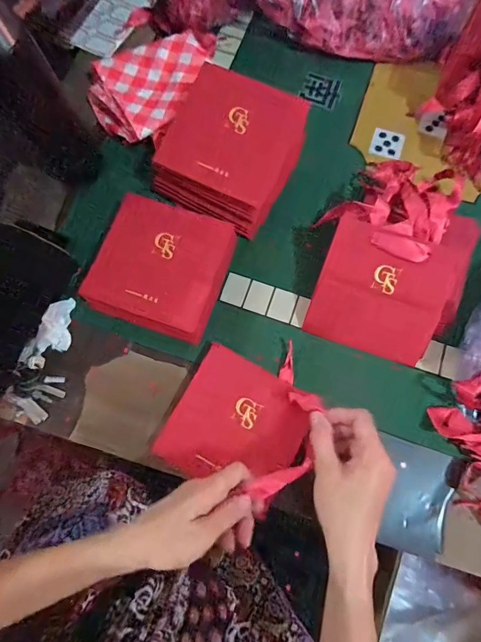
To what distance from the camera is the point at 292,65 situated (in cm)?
53.2

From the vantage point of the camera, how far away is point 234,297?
0.452 metres

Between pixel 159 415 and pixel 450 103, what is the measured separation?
0.539 metres

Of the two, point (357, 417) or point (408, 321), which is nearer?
point (357, 417)

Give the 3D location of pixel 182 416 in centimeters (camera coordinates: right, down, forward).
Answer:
(-6.5, 10.7, 40.5)

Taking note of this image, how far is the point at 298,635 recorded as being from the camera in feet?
1.413

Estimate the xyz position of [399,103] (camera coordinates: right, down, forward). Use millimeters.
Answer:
(232, -316, 526)

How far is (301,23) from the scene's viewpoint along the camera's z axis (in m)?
0.502

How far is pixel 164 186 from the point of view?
42.5 cm

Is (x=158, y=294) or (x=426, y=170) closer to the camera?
(x=158, y=294)

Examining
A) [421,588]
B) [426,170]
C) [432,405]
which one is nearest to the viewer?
[432,405]

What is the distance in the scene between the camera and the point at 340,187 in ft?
1.549

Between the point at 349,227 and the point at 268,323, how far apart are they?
0.144 metres

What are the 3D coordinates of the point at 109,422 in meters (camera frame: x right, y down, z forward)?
(-0.152, 0.118, 0.421)

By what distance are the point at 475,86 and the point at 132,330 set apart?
1.692ft

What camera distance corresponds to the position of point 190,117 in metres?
0.422

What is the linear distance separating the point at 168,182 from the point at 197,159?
0.043 metres

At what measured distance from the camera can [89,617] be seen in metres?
0.352

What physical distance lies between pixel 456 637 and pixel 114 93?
3.338ft

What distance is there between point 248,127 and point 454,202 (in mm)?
275

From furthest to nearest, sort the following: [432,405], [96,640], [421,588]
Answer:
[421,588] > [432,405] > [96,640]

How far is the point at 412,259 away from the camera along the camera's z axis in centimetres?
39.7

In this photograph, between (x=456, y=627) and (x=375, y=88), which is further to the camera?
(x=456, y=627)
